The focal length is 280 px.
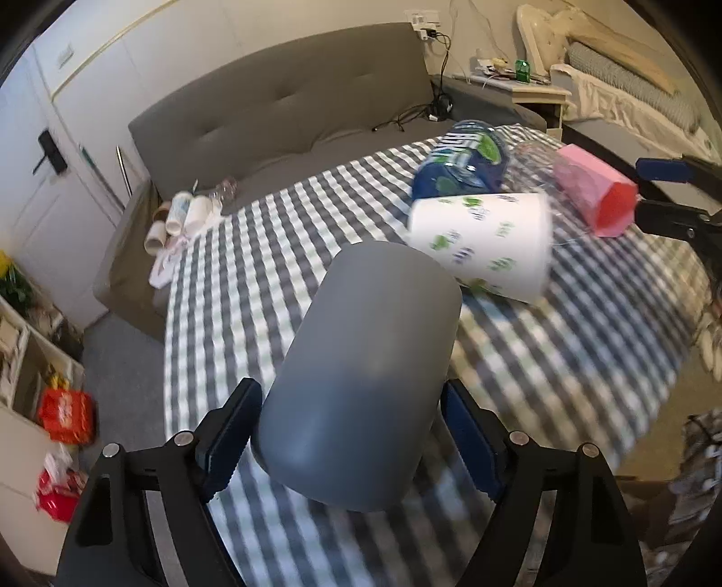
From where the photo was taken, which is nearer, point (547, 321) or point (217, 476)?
point (217, 476)

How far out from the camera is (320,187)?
0.30m

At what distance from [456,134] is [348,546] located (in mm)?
298

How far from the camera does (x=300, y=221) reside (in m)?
0.26

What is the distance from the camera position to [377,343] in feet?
0.31

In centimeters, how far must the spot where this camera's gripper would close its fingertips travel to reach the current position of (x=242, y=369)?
9.0

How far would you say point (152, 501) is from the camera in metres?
0.59

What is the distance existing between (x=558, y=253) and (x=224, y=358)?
27.4cm

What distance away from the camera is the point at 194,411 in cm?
16.6

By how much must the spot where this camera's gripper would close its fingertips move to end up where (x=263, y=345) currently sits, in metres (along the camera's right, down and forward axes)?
(-0.061, -0.009, 0.057)

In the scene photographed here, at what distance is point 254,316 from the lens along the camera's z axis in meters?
0.20

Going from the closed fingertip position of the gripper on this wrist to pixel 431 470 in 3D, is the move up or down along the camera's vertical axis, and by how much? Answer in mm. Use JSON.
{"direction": "down", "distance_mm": 47}

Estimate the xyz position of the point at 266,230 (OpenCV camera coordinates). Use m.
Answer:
(-0.087, -0.081, 0.270)

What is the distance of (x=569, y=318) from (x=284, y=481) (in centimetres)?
19.0

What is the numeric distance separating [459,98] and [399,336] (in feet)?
3.66

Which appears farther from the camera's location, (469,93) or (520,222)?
(469,93)

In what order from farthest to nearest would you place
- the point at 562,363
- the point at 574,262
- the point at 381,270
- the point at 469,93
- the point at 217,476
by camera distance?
the point at 469,93, the point at 574,262, the point at 562,363, the point at 381,270, the point at 217,476

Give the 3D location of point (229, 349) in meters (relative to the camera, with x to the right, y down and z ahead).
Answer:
(-0.091, 0.030, 0.192)

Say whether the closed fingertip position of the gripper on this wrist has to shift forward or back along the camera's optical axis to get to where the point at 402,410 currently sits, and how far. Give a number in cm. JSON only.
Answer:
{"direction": "back", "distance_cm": 4.3}

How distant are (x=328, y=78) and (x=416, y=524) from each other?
1136 millimetres

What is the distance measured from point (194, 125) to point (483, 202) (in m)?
1.04

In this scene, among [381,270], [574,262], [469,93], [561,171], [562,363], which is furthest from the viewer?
[469,93]

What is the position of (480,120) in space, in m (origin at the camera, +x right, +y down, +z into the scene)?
(0.457, -0.666, 0.736)

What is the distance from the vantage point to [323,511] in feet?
0.38

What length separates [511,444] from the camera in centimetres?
6.7

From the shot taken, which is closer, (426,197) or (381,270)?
(381,270)

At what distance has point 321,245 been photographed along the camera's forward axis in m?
0.23
